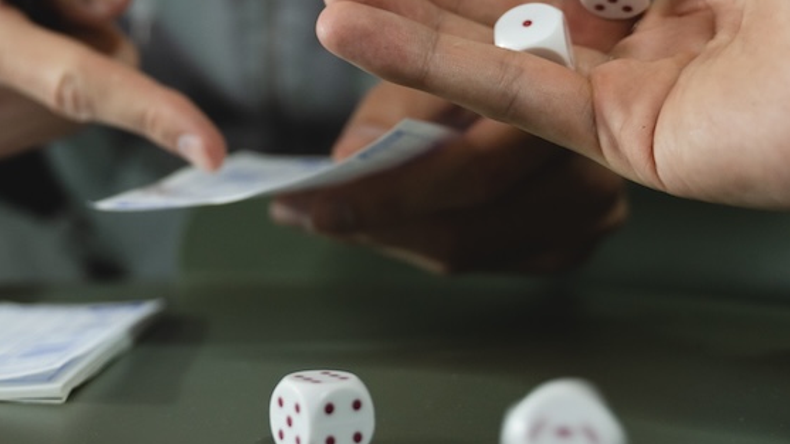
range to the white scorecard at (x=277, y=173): 68 cm.
